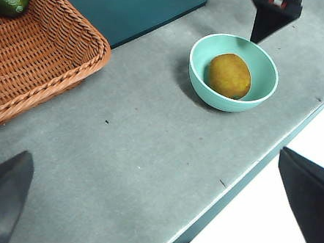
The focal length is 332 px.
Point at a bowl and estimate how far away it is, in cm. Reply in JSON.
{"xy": [219, 97], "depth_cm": 42.0}
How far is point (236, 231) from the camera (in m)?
0.366
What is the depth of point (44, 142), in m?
0.388
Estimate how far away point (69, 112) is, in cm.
41.8
